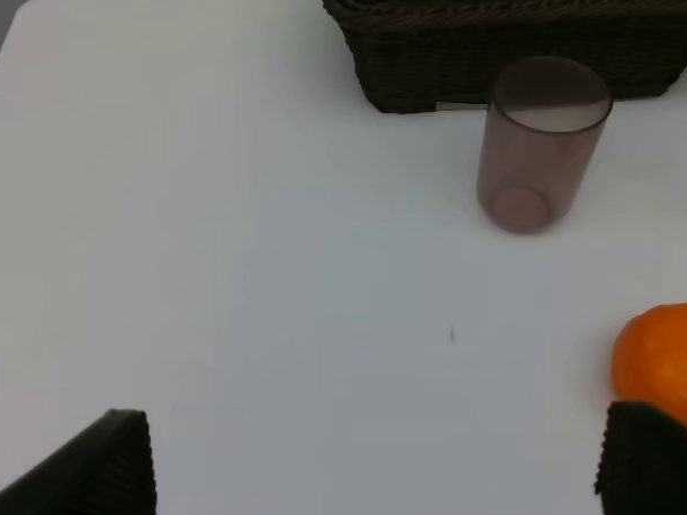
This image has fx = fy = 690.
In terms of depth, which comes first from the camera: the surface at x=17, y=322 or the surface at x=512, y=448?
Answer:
the surface at x=512, y=448
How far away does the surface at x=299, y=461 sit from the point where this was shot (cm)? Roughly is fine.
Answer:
37 cm
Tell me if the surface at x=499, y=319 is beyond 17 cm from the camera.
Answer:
yes
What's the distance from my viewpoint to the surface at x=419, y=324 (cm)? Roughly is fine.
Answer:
43 cm
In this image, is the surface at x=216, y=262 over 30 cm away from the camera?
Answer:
yes
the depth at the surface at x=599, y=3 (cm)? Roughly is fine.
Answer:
43 cm
